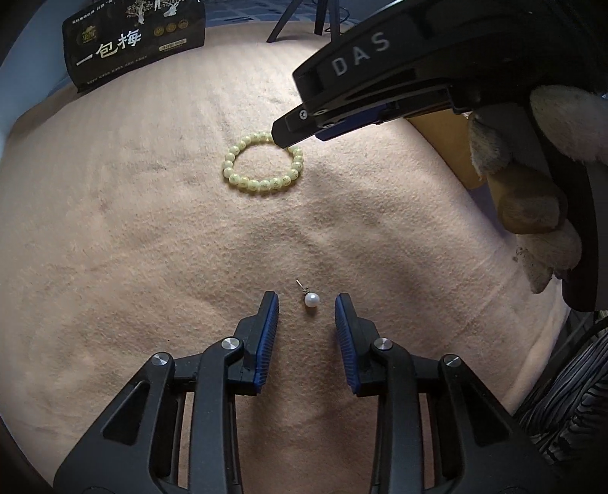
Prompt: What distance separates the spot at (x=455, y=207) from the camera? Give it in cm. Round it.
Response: approx. 18 centimetres

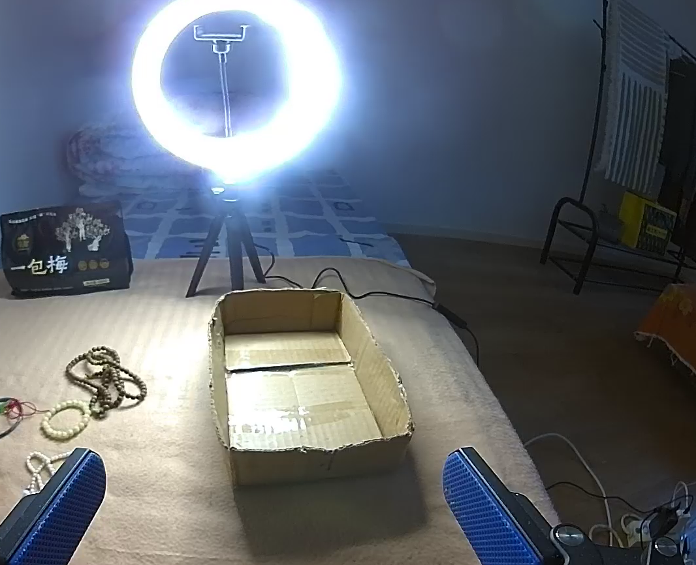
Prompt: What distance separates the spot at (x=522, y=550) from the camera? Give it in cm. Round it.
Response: approx. 6 centimetres

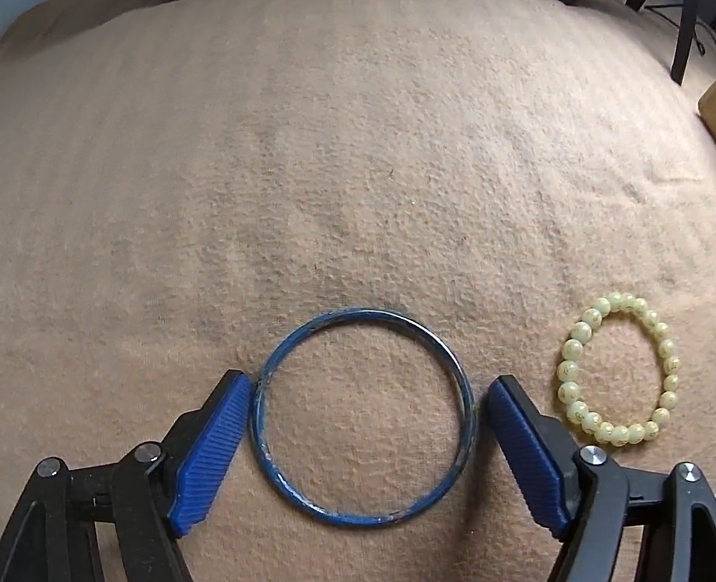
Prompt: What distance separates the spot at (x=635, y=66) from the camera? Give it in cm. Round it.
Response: approx. 18 centimetres

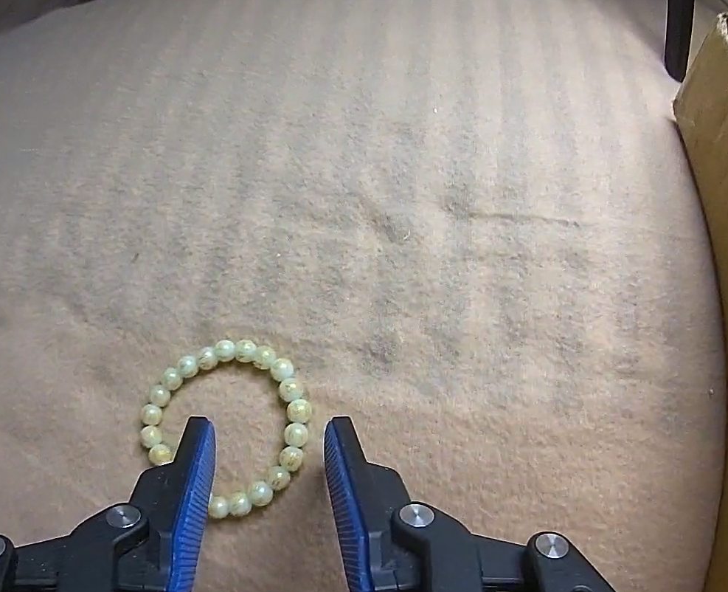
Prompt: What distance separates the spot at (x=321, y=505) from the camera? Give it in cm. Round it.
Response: approx. 13 centimetres

